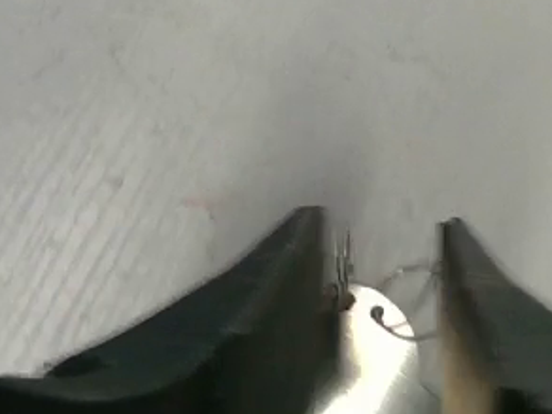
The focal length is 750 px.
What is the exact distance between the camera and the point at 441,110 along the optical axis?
20.6cm

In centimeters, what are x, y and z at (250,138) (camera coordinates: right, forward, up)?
(-0.6, 20.2, 1.8)

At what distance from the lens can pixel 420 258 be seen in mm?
205

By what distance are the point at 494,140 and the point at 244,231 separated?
7.5cm

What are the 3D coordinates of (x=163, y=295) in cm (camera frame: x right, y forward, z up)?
(-1.8, 13.0, -1.4)

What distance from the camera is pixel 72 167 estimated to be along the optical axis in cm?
19.8

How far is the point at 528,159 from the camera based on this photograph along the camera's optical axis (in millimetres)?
208

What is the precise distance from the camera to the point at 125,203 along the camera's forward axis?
0.652 ft

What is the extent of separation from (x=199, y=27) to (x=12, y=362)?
0.436 ft

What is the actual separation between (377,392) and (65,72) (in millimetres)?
117

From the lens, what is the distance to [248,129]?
20.2 cm

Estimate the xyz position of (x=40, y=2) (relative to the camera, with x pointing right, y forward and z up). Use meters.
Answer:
(-0.059, 0.198, 0.052)

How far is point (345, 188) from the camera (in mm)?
203

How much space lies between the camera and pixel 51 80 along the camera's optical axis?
0.20 m

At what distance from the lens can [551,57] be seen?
21.0 centimetres

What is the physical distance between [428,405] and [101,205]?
10.2 cm

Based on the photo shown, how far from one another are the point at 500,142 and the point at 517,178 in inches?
0.45

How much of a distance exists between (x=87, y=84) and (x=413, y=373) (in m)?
0.12
